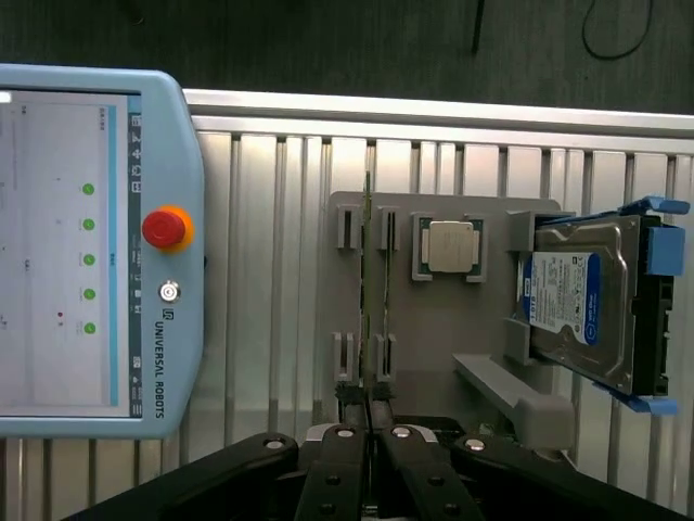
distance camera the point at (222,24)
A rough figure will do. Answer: 120 cm.
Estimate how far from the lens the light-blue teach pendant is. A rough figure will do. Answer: 34 cm.
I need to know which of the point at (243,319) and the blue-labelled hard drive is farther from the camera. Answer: The point at (243,319).
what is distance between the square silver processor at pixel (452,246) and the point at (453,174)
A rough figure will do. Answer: 7 cm.
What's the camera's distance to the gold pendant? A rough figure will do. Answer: I don't see any gold pendant in this image.
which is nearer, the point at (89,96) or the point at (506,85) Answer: The point at (89,96).
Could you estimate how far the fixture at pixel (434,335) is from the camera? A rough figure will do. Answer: 38 cm.
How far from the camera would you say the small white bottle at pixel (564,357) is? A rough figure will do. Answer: I can't see the small white bottle here.
